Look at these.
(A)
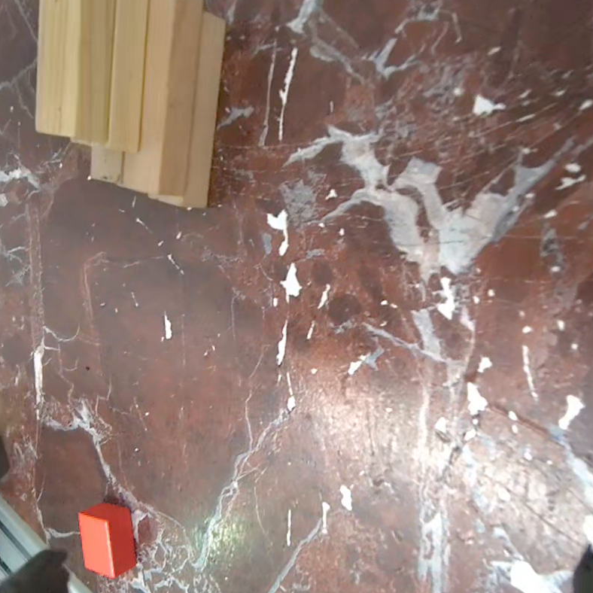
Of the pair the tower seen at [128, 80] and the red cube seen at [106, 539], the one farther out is the red cube.
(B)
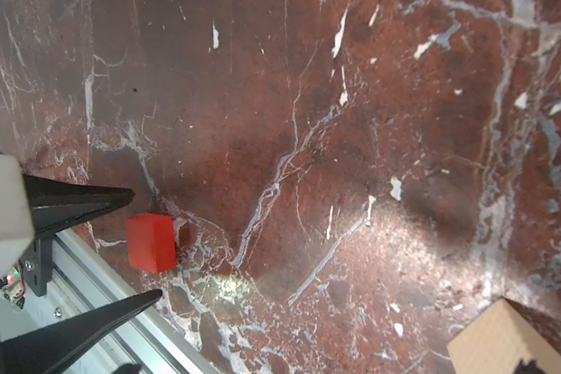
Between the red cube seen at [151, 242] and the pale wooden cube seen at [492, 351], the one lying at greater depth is the red cube.
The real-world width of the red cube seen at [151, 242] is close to 0.032 m.
